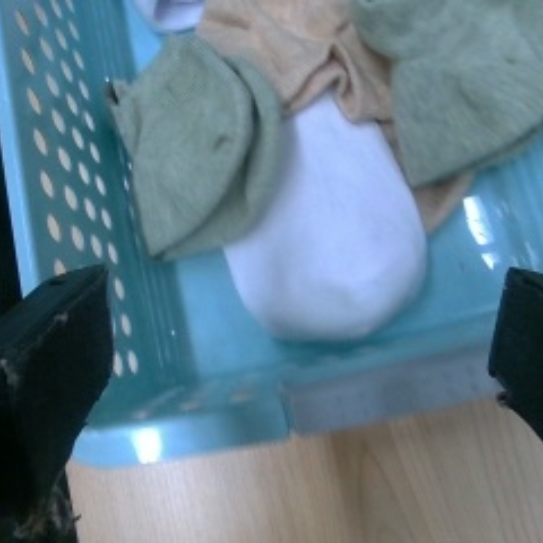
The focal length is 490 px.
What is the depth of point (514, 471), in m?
0.199
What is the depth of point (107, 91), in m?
0.211
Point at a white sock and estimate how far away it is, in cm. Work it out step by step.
Pixel: (329, 261)
Edges: (287, 338), (384, 138)
Size in pixels = √((384 − 287)² + (338 − 138)²) = 222 px
Real size ≈ 9.3 cm
Depth = focal length × real size ÷ size in pixels = 490 × 9.3 ÷ 222 = 20.5 cm
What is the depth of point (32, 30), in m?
0.176
